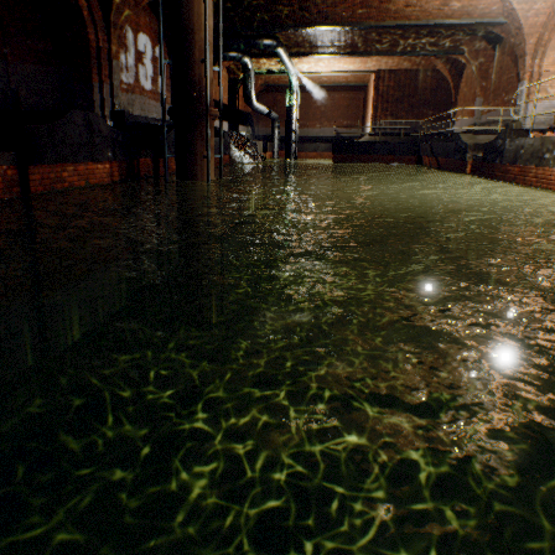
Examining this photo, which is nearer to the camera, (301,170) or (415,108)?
(415,108)

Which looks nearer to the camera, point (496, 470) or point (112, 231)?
point (496, 470)

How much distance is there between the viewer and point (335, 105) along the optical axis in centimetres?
3369

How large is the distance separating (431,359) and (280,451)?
14.5 feet

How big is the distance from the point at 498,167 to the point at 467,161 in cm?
299

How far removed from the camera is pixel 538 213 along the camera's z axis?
9388 millimetres

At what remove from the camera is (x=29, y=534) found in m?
5.10

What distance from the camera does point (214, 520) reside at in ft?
19.0

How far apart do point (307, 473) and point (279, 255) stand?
12.3 m

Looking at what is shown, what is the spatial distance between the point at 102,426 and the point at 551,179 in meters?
10.4

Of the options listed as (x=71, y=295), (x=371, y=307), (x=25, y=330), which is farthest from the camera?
(x=371, y=307)

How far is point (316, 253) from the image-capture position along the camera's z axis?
63.6 ft

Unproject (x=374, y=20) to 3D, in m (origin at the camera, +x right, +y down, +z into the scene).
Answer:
(3.72, -9.86, 14.34)

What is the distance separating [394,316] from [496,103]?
12.4 metres

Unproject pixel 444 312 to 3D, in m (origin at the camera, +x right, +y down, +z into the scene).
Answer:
(4.84, 0.97, 11.84)

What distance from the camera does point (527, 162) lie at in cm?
979

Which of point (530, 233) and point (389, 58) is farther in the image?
point (389, 58)

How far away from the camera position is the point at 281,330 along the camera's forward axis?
11388 millimetres

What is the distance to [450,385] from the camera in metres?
8.54

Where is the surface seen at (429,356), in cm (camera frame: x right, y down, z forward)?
(357, 180, 969)

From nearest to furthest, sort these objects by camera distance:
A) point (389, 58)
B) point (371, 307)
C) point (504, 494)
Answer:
point (504, 494)
point (371, 307)
point (389, 58)

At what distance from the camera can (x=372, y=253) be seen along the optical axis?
19035 millimetres

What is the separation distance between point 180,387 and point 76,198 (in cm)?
428
